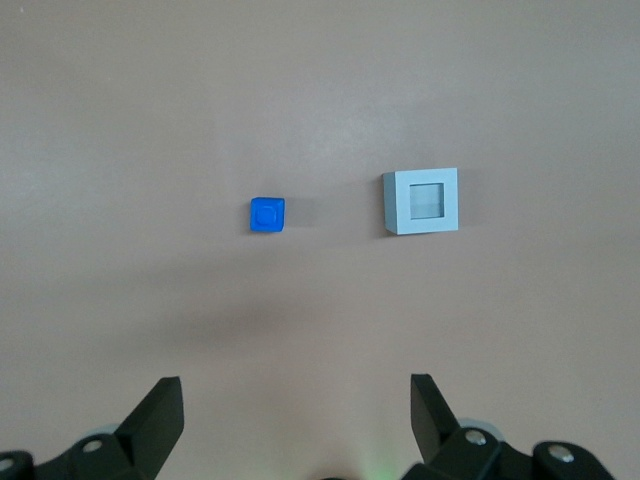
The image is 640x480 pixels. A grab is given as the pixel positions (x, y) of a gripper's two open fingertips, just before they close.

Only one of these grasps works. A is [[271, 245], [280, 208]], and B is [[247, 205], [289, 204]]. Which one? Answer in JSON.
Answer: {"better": "B", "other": "finger_hits_object"}

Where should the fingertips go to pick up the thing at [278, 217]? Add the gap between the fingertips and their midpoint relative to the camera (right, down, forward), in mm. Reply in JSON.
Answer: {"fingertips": [[245, 212], [291, 214]], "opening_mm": 68, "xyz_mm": [-83, -40, 572]}

